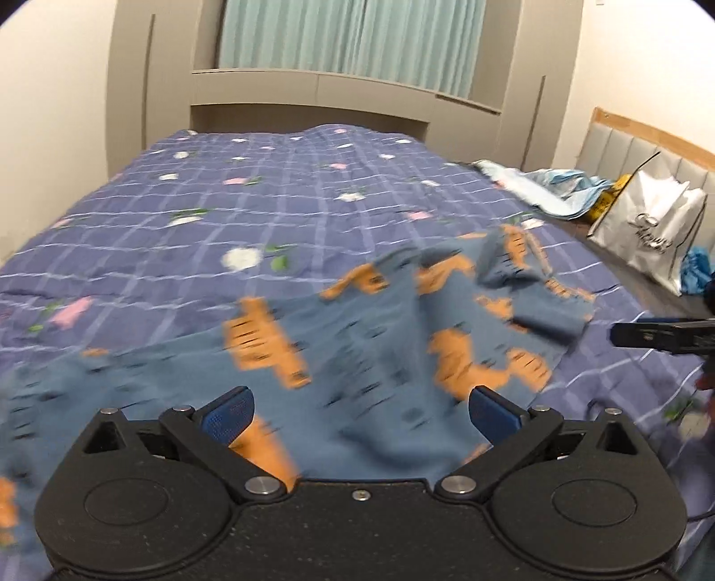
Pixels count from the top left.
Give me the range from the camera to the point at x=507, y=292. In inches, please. Around 14 inches.
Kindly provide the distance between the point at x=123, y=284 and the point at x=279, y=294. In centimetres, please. Approximately 17 centimetres.
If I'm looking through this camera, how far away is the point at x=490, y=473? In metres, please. Depth: 0.06 metres.
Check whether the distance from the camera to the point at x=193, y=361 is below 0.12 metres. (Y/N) N.
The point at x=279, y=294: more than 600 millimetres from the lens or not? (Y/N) N.
